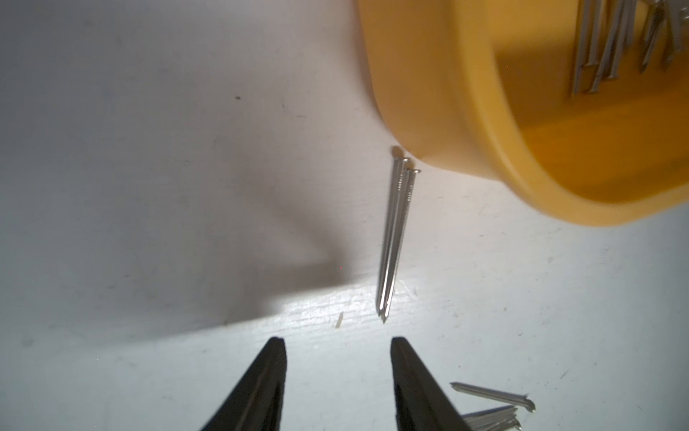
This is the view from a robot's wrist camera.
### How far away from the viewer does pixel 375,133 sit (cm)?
10.5 cm

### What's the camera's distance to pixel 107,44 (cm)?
7.7 cm

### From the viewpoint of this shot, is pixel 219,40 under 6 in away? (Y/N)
Y

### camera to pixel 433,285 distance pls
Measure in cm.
13.0 cm

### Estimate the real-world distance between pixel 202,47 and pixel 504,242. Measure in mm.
166 mm

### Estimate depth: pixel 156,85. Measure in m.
0.082 m

